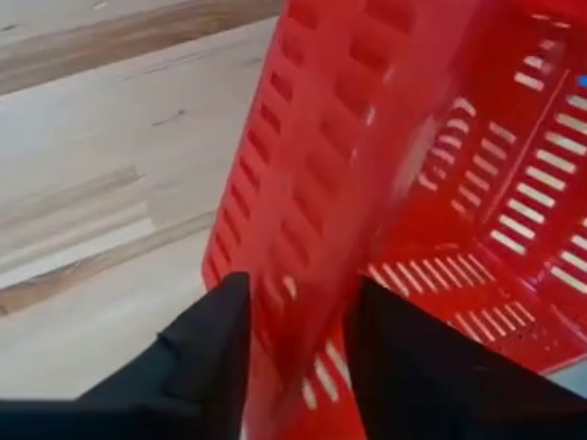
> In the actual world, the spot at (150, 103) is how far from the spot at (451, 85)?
approx. 18.3 centimetres
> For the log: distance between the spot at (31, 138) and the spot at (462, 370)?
approx. 21.2 centimetres
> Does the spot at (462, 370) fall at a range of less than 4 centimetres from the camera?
no
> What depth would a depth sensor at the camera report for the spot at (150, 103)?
approx. 23.5 centimetres
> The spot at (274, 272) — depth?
approx. 11.3 centimetres
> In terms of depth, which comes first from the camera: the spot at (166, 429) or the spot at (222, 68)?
the spot at (166, 429)
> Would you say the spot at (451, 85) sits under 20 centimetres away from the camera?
yes
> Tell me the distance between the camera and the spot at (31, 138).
approx. 22.0 centimetres
